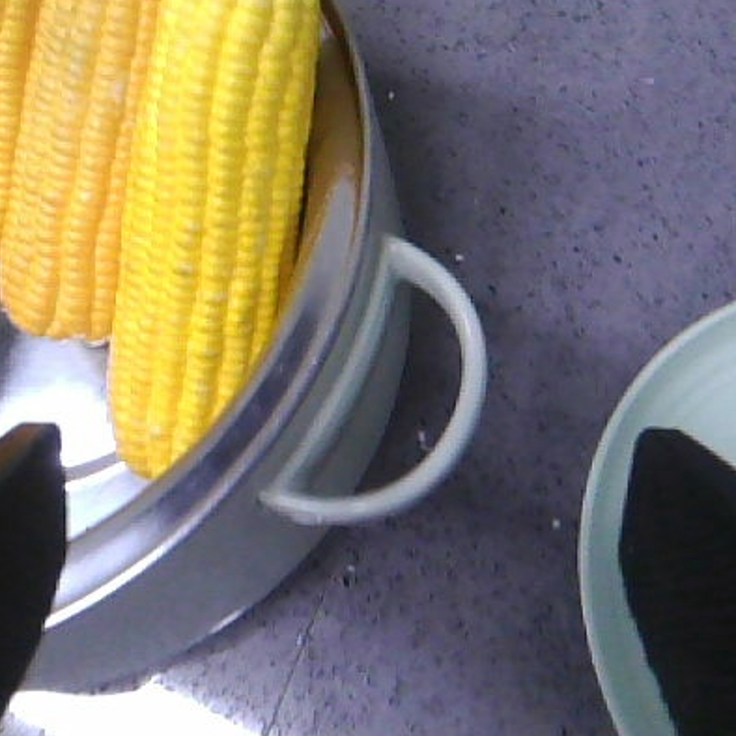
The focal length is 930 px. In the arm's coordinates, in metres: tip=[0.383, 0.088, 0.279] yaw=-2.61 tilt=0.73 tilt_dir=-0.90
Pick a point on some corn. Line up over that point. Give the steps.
Corn: pixel (212, 206)
Where the gripper would land: (430, 559)
Offset right in the picture ≈ -0.047 m
Offset up in the picture ≈ 0.078 m
Picture right, in the arm's axes = (cos(yaw), sin(yaw)) = (cos(-2.61), sin(-2.61)) = (-0.862, -0.507)
Picture up, in the arm's axes = (-sin(yaw), cos(yaw)) = (0.507, -0.862)
Move = offset right × picture right + offset up × picture up = -0.047 × (-0.862, -0.507) + 0.078 × (0.507, -0.862) = (0.080, -0.043) m
Target = tip + move = (0.383, 0.088) + (0.080, -0.043) = (0.463, 0.045) m
Length of the move = √(0.080² + (-0.043)²) = 0.091 m
Lined up before the move (within 0.02 m)? 0.091 ≥ 0.02, so no
